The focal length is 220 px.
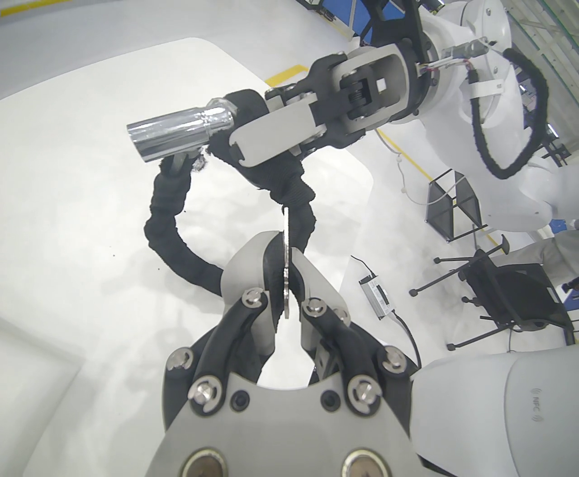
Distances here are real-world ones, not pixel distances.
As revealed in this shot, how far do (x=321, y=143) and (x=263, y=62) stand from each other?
258.2 cm

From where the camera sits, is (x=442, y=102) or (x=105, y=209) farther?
(x=105, y=209)

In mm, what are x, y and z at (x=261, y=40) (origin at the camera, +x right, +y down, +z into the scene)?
(-267, -2208, 2178)

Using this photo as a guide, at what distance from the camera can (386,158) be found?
2.296m

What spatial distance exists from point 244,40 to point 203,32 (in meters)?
0.410

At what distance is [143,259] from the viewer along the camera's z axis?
269 millimetres

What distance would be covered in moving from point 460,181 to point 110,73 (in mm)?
2783

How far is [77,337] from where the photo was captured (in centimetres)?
21.0

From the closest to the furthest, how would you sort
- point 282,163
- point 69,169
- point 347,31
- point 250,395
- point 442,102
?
point 250,395
point 282,163
point 442,102
point 69,169
point 347,31

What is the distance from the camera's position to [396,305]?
4.998 ft

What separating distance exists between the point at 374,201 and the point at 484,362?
5.721ft

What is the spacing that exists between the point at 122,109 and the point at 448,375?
71.1 cm

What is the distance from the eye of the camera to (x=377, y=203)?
1895 mm

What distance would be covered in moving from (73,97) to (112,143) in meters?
0.109

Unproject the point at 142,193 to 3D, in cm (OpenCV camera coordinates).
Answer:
(-20.5, -7.9, 30.1)

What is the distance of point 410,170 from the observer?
95.00 inches

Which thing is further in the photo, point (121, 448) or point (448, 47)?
point (121, 448)

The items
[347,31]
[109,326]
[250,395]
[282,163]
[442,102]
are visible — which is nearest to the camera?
[250,395]

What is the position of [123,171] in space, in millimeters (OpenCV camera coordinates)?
(-235, -111, 300)

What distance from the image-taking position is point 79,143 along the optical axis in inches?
11.27

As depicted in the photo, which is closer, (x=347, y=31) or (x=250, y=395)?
(x=250, y=395)

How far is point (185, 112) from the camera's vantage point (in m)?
0.105

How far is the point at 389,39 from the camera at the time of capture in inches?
5.94
